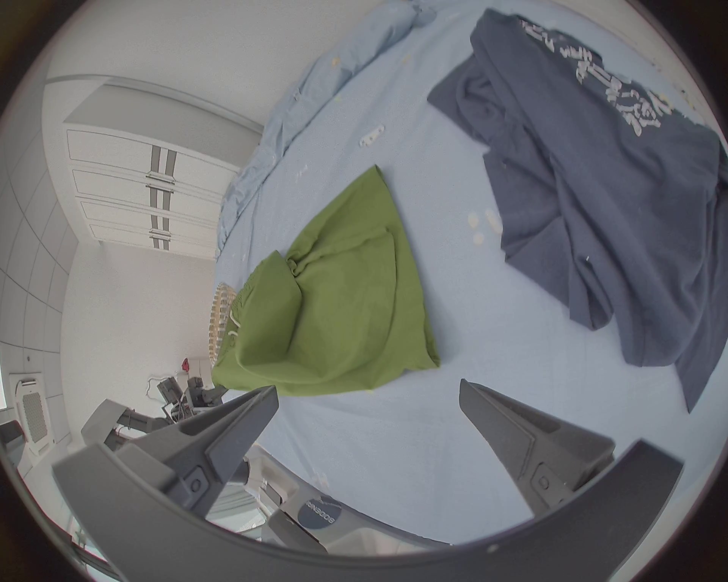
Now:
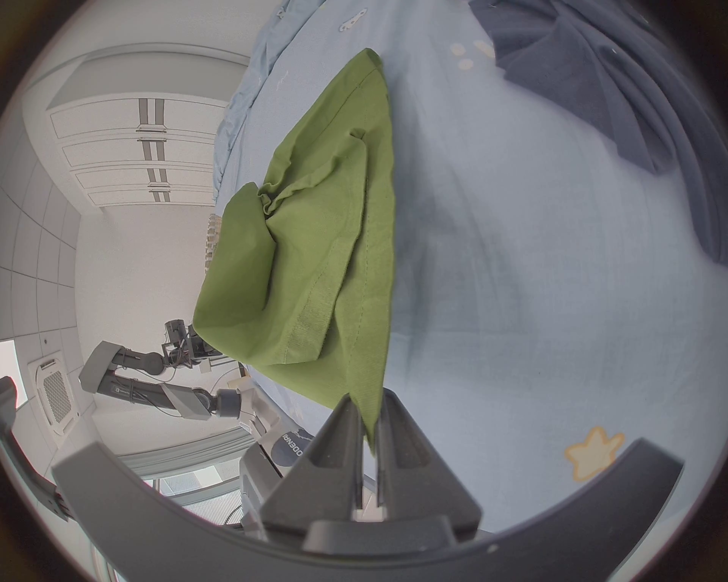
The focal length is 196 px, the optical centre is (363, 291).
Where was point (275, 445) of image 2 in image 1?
[300, 511]
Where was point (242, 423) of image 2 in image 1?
[249, 488]
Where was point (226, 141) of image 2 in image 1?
[234, 208]
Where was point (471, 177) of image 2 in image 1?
[474, 328]
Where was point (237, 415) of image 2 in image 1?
[245, 481]
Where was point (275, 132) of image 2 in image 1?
[297, 227]
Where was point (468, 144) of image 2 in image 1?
[473, 304]
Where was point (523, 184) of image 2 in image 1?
[505, 335]
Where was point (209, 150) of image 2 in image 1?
[213, 208]
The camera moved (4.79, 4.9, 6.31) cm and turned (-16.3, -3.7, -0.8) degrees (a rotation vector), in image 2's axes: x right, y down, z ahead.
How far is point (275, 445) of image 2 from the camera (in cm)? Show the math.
Same point in image 1: (300, 511)
Lens distortion: too large to triangulate
Depth ≈ 25.3 cm
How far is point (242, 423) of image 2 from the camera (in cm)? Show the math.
Same point in image 1: (249, 488)
Lens distortion: too large to triangulate
Depth ≈ 41.5 cm
